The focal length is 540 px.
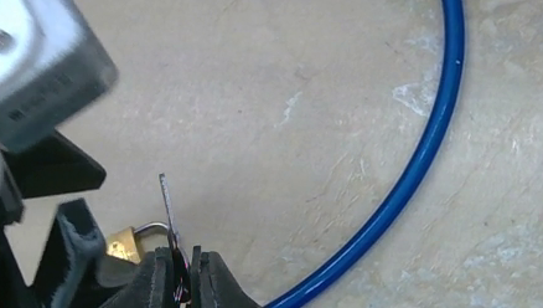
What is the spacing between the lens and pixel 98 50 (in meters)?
0.143

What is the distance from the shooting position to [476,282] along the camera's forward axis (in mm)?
322

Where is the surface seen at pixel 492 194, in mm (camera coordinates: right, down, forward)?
(128, 24, 336)

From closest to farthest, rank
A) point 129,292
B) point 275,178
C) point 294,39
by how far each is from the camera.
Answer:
point 129,292
point 275,178
point 294,39

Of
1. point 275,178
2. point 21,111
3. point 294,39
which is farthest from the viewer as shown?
point 294,39

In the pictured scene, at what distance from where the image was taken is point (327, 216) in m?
0.347

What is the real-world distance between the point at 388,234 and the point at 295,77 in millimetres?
122

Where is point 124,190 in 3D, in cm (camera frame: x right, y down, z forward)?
(-10.5, 2.6, 37.5)

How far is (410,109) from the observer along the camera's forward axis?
0.360m

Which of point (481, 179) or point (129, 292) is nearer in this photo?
point (129, 292)

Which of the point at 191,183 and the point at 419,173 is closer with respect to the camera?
the point at 419,173

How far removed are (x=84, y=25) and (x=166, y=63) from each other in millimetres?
267

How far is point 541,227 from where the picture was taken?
32.6 cm

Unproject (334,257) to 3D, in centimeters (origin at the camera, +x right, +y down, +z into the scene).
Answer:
(3.6, 6.2, 33.1)

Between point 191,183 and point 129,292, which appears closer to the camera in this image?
point 129,292

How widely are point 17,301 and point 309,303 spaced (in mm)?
188

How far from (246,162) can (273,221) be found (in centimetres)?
4.5

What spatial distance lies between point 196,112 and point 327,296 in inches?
6.06

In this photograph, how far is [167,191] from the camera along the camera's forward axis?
0.370m

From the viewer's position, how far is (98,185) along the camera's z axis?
30.4 cm

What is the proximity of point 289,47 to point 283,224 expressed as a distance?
4.96 inches

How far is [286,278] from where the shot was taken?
339 mm

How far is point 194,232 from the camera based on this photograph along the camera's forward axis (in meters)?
0.357
